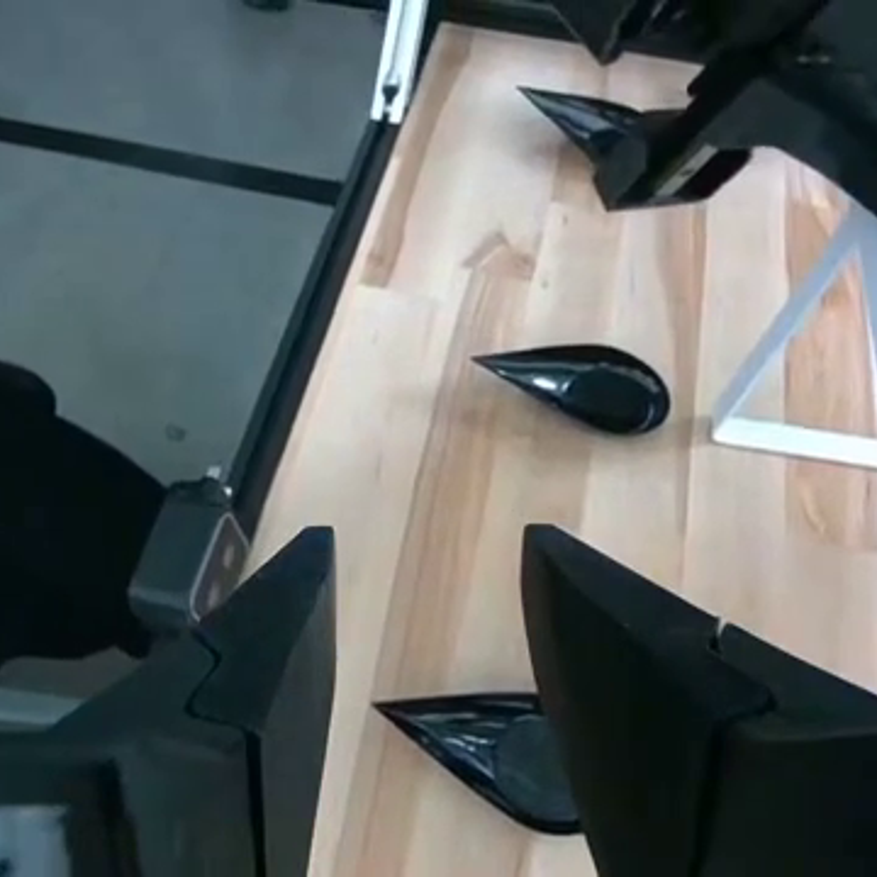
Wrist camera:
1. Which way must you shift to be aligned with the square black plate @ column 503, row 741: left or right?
right
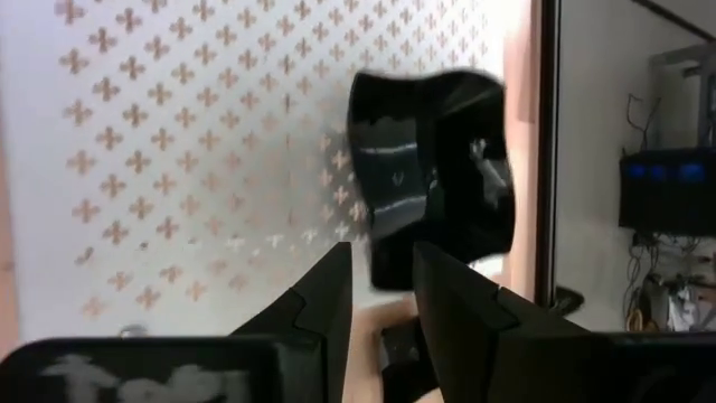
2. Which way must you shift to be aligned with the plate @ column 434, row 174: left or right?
right
